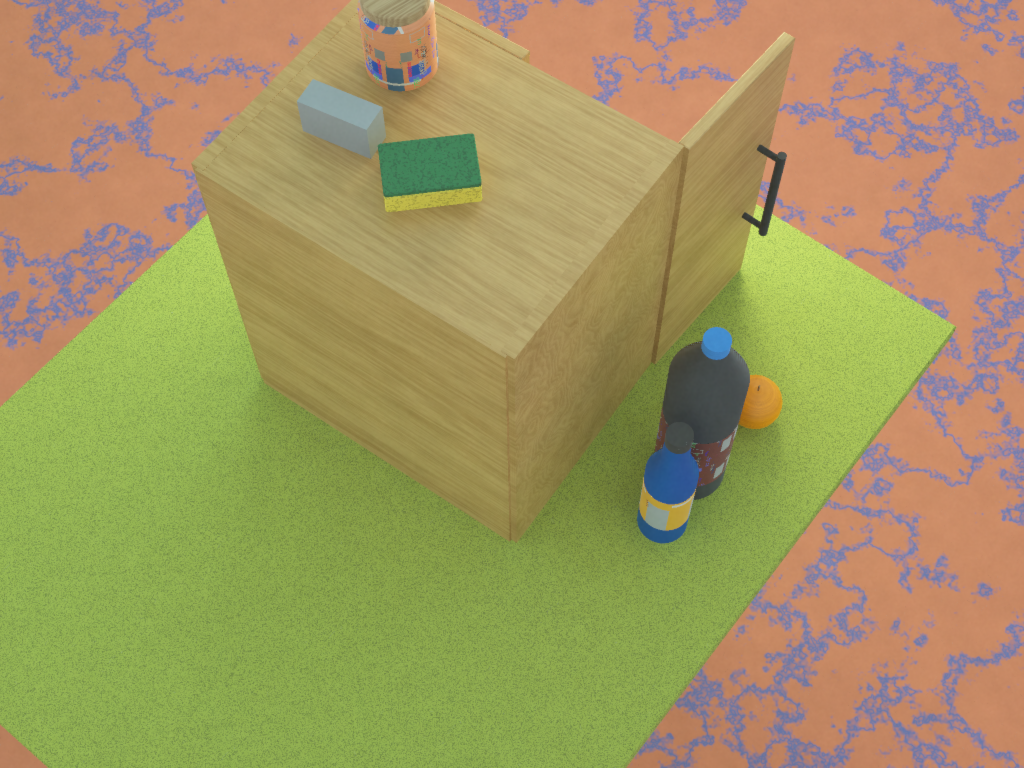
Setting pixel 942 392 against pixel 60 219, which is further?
pixel 60 219

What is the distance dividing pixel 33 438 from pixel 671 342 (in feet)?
2.633

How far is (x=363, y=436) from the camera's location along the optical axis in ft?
5.890

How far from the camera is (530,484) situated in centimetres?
167.3

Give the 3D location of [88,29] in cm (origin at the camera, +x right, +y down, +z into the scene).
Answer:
(-91.1, -76.3, 319.7)

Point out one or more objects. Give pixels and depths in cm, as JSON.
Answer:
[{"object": "sponge", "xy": [430, 172], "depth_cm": 143.4}, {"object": "block", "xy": [341, 118], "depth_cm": 144.6}]

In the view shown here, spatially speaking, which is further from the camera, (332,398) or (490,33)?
(332,398)

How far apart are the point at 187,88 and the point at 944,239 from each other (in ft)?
5.185

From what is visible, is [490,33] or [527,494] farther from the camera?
[527,494]

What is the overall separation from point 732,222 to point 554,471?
36.6 cm

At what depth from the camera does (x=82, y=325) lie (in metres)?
2.847

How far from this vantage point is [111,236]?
2.943m

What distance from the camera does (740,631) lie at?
100.30 inches

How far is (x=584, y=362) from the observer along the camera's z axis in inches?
62.79

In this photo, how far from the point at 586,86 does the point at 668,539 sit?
5.184 ft

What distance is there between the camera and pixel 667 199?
5.042ft

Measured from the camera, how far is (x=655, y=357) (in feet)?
6.102

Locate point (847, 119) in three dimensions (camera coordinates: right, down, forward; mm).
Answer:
(692, -546, 3066)
